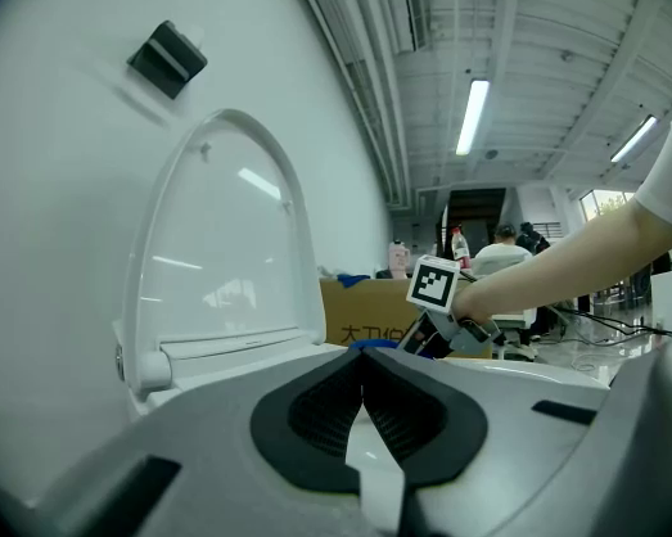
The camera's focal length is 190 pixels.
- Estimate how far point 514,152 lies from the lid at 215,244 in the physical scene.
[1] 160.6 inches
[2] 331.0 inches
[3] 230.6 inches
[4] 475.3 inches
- [1] 160.6 inches
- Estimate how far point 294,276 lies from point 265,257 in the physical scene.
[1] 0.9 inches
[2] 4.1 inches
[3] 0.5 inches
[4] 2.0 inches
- [2] 4.1 inches
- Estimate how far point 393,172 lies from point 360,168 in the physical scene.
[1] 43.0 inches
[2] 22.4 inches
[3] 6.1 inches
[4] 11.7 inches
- [1] 43.0 inches
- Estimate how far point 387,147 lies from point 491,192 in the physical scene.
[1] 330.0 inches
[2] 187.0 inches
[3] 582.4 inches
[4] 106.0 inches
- [4] 106.0 inches
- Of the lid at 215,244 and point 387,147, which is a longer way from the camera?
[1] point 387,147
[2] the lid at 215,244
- [1] point 387,147
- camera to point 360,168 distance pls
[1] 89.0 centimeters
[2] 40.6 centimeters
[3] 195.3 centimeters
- [3] 195.3 centimeters
